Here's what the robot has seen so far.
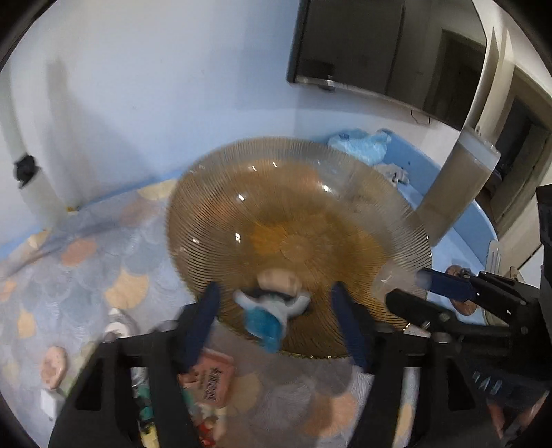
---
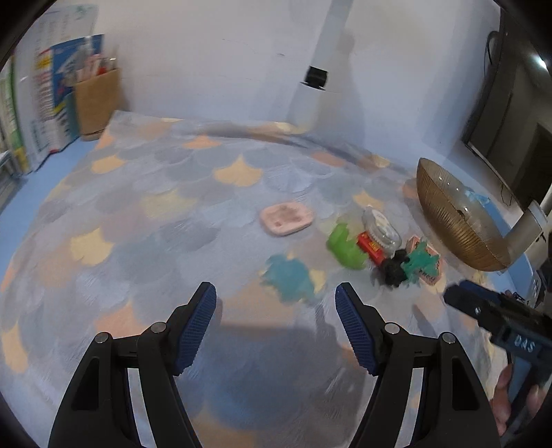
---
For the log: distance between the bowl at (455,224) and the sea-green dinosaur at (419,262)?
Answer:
approx 9.5 centimeters
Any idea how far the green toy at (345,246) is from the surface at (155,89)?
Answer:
Somewhere around 42.1 centimeters.
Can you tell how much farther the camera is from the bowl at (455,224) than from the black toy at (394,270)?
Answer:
Something like 2.8 centimeters.
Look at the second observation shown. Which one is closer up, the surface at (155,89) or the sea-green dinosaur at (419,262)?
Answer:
The sea-green dinosaur at (419,262) is closer to the camera.
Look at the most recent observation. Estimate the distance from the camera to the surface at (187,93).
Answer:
31.2 centimeters.
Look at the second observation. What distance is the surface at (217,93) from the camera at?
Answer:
The camera is 31.9 centimeters from the surface at (217,93).
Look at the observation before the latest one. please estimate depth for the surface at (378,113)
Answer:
Depth: 45.1 centimeters.
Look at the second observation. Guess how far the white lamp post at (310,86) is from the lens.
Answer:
The depth is 25.5 centimeters.
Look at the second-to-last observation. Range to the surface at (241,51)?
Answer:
Roughly 22.0 centimeters.
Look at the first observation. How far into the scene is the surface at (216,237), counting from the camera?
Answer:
21.6 centimeters or so.
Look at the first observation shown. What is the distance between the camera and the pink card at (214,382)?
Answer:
It's 12.7 centimeters away.
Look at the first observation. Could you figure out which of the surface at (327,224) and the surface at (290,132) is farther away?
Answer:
Probably the surface at (290,132).
